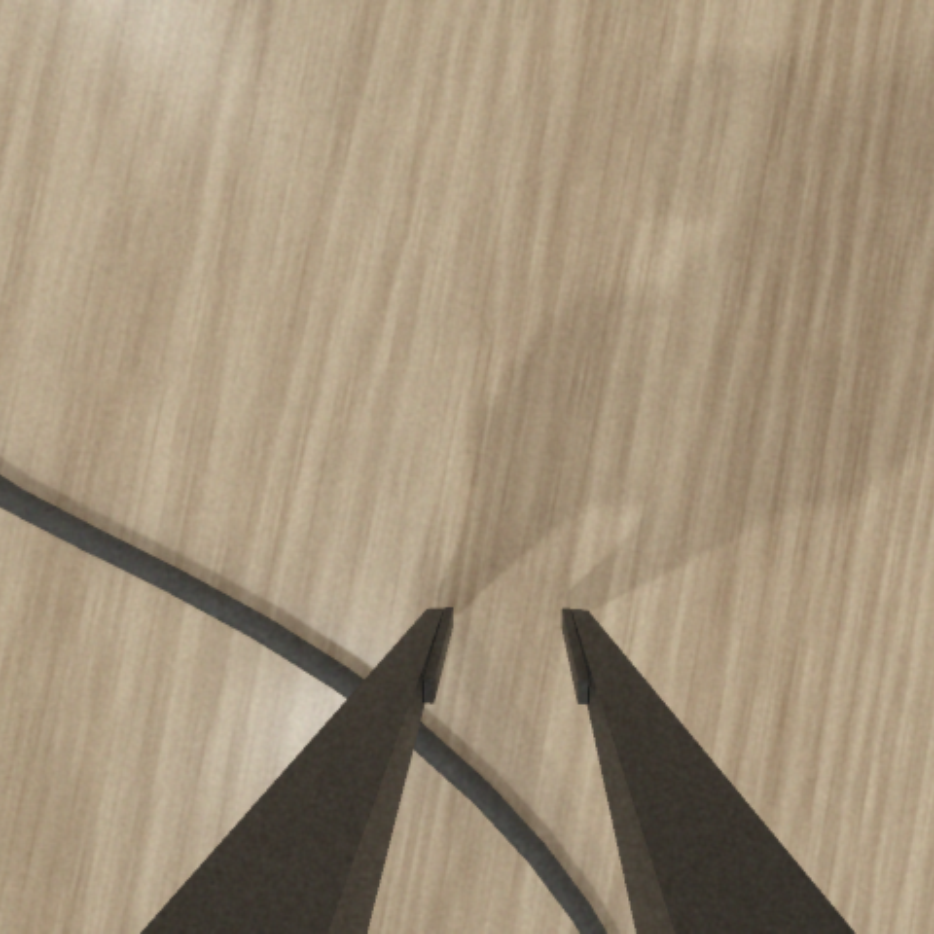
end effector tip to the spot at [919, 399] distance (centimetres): 13.4
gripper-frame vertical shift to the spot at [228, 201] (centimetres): up by 11.0
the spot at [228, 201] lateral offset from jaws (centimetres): left by 7.5
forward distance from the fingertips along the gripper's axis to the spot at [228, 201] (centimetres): 2.2
